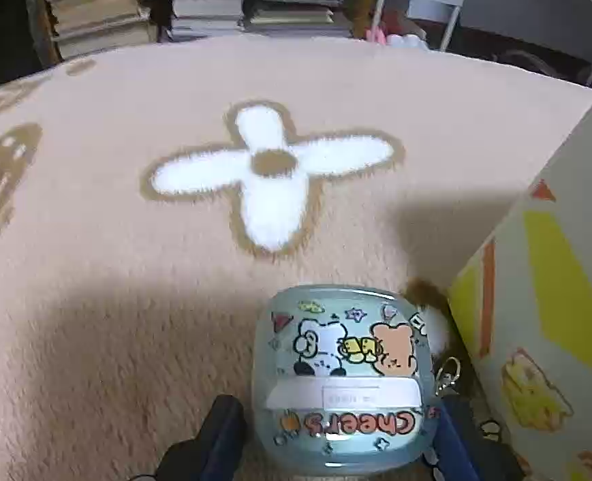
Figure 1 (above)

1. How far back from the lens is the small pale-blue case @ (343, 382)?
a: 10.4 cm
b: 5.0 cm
a
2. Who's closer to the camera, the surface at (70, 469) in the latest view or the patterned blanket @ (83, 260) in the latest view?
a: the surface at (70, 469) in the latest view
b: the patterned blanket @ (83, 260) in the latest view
a
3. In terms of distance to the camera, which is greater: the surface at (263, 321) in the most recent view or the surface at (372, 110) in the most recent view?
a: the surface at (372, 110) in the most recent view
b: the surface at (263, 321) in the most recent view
a
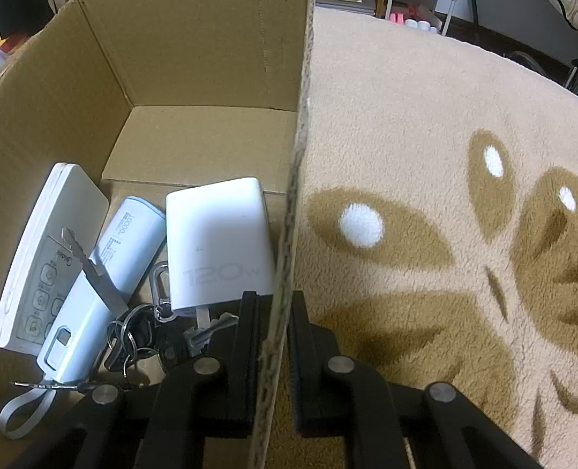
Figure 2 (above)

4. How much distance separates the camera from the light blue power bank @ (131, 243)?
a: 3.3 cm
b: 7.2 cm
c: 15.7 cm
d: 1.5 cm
c
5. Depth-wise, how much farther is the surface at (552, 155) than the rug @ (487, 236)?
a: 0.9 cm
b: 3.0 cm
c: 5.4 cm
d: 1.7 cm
b
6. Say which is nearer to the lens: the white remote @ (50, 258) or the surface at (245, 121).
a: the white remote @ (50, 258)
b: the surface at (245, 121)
a
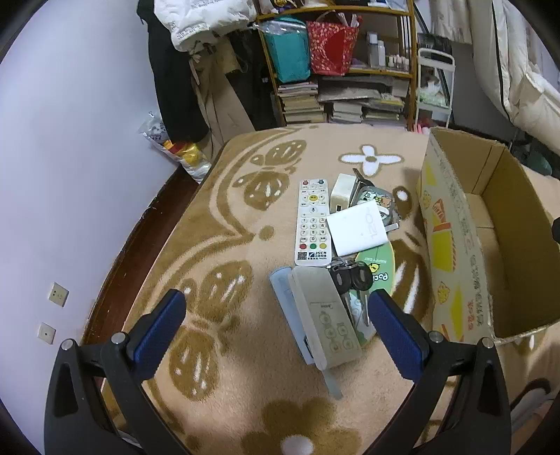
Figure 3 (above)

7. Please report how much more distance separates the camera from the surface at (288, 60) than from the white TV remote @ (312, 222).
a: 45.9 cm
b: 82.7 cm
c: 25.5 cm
a
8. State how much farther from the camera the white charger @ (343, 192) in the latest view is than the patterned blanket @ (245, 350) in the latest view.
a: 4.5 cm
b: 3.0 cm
a
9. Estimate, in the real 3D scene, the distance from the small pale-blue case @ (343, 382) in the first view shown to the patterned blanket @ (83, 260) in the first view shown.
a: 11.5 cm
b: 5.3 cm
a
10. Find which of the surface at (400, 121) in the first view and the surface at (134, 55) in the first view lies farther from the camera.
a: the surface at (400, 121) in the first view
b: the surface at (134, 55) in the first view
b
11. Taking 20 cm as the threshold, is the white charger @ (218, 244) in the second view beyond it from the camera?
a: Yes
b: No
b
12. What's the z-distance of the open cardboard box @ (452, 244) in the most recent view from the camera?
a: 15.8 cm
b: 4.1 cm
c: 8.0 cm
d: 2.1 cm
a
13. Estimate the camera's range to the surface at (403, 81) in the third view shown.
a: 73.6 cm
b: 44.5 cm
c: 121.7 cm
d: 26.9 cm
a
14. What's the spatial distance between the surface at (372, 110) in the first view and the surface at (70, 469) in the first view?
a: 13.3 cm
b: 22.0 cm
b
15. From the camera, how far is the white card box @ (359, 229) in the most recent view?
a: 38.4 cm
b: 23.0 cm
b
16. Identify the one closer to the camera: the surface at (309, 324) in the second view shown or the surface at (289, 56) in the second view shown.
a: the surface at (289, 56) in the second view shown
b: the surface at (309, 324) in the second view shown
b
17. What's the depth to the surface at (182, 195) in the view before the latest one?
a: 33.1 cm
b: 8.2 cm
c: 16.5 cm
c
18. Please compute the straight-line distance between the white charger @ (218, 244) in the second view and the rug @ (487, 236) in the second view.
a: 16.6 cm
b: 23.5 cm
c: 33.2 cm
a
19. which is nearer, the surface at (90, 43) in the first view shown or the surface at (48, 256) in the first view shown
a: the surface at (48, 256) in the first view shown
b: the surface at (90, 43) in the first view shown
a
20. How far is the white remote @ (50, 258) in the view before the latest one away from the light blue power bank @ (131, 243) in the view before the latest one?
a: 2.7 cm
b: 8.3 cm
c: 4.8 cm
c
